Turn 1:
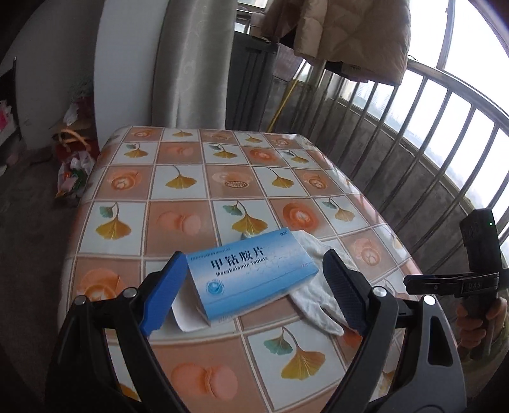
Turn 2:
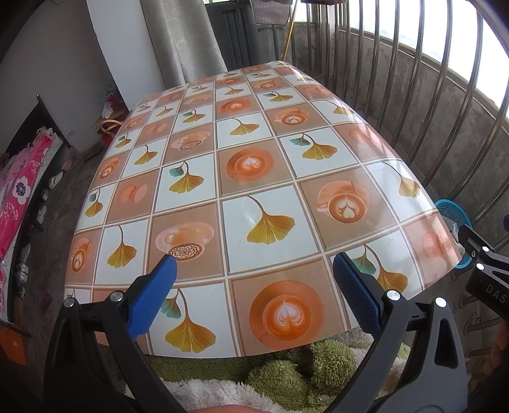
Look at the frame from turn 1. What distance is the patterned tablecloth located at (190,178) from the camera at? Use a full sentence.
Relative to the camera, the patterned tablecloth located at (190,178) sits at a depth of 32.9 cm.
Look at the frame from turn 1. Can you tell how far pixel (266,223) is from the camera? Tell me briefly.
The z-distance from the camera to pixel (266,223) is 29.4 cm.
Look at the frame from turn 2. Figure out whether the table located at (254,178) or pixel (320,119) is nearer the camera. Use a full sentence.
The nearer to the camera, of pixel (320,119) and the table located at (254,178), is the table located at (254,178).
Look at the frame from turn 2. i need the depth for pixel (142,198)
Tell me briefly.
Along the camera's viewing axis, pixel (142,198) is 25.8 cm out.
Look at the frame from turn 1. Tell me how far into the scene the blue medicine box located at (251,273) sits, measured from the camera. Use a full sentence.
The z-distance from the camera to the blue medicine box located at (251,273) is 18.7 cm.
